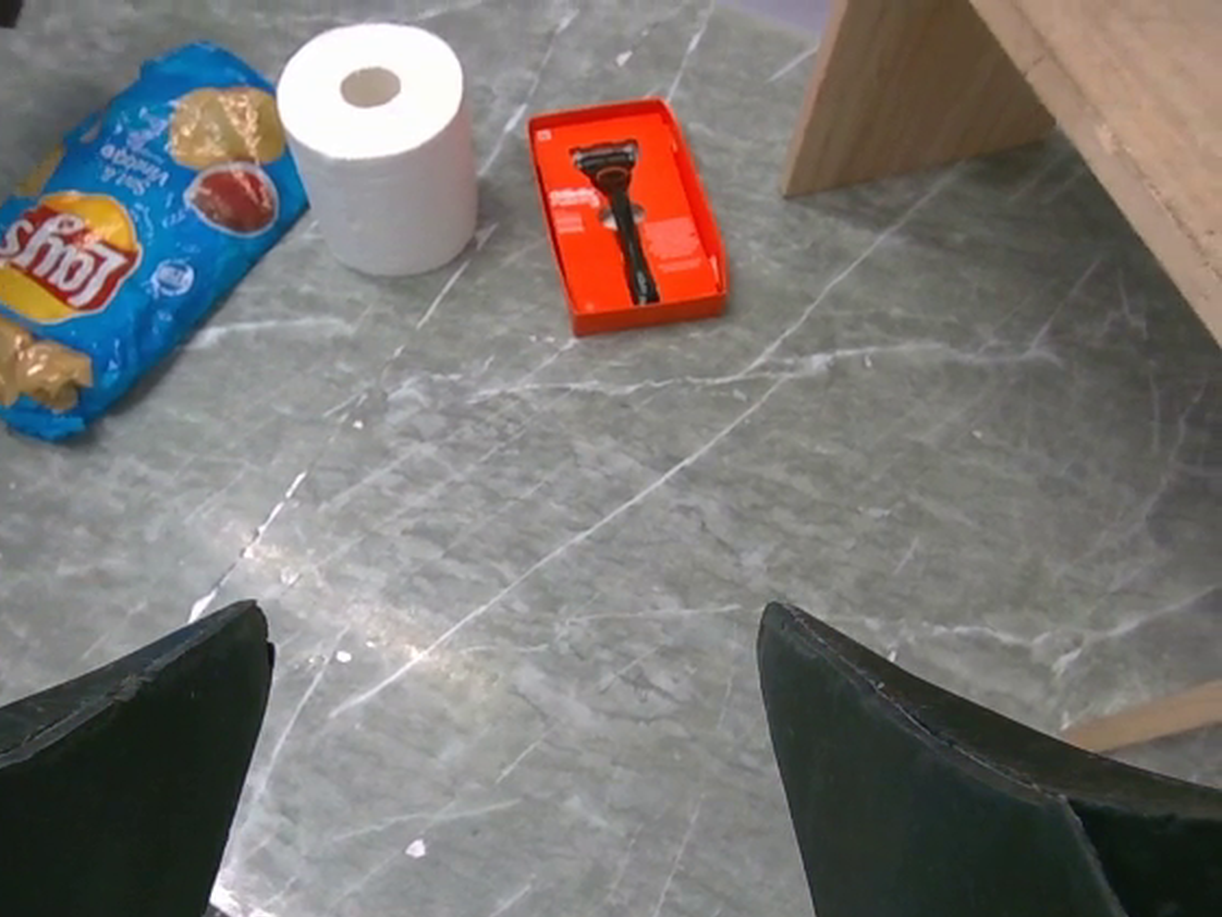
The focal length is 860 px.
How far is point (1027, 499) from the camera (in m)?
0.487
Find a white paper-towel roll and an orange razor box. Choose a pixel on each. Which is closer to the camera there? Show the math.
White paper-towel roll: pixel (373, 96), depth ≈ 50.1 cm
Orange razor box: pixel (628, 218), depth ≈ 55.7 cm
Comparison: 50.1 < 55.7
Closer to the camera: white paper-towel roll
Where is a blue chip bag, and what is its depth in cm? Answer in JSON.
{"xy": [57, 299], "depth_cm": 52.6}
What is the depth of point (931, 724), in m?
0.090
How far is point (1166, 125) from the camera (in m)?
0.313
